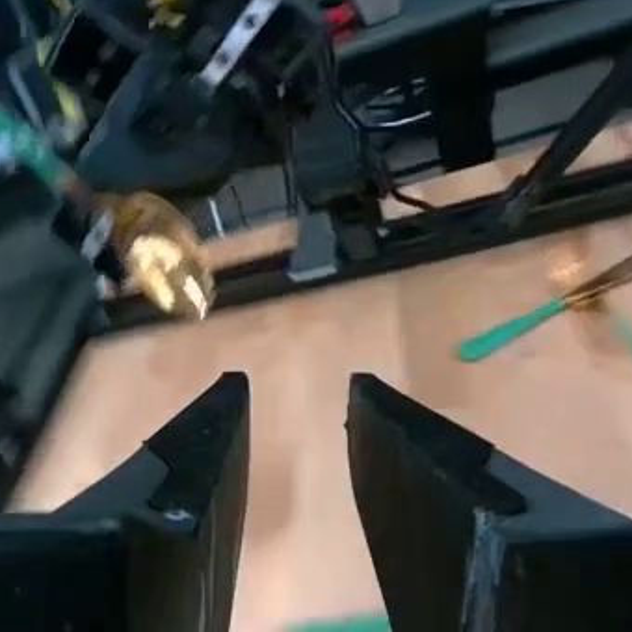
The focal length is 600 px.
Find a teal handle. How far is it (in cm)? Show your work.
Position in the image: (502, 335)
Edges: (459, 356), (563, 307)
Size in pixels = √((563 − 459)² + (356 − 307)²) = 115 px
True size ≈ 9.7 cm
Depth = focal length × true size / size in pixels = 600 × 9.7 / 115 = 50.6 cm
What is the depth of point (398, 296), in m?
0.61
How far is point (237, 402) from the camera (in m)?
0.09
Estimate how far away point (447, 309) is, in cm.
56.5
